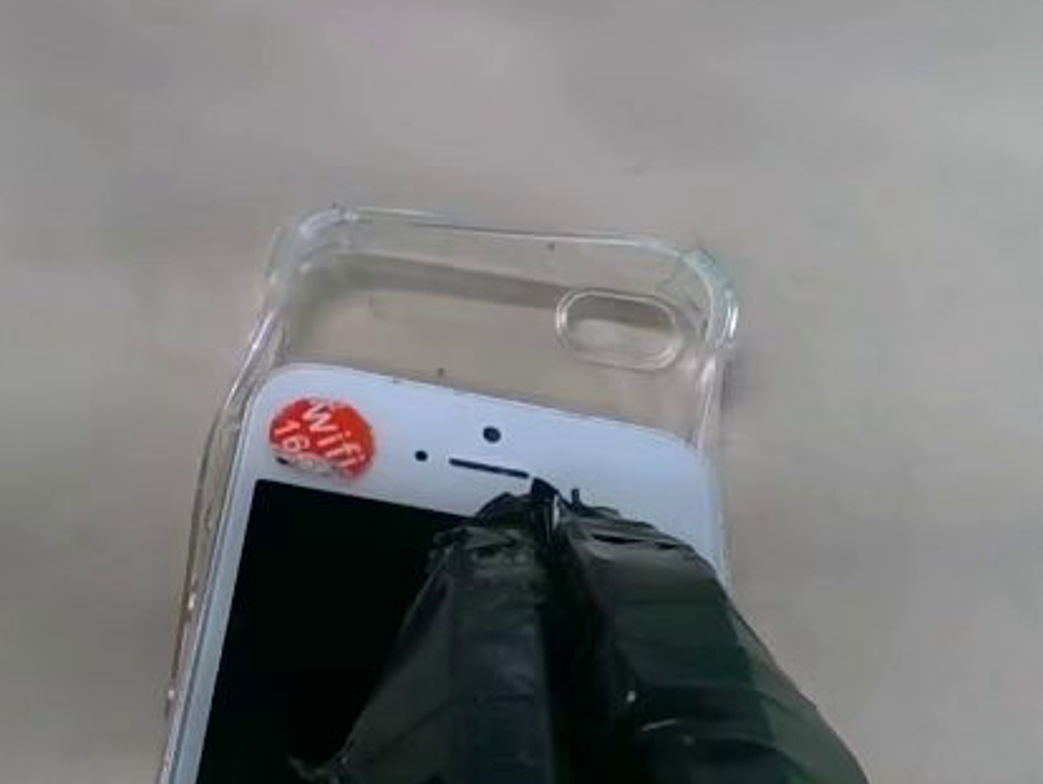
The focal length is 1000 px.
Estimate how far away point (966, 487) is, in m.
0.124
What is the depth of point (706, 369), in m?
0.124
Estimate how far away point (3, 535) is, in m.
0.099
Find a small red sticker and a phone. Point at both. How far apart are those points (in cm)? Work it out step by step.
Small red sticker: pixel (316, 432), depth ≈ 10.3 cm
Phone: pixel (361, 467), depth ≈ 10.3 cm
Difference across the image ≈ 0.6 cm
Depth difference = 10.3 - 10.3 = 0.0 cm
Straight-line distance = sqrt(difference across the image^2 + depth difference^2) = sqrt(0.6^2 + 0.0^2) = 0.6 cm
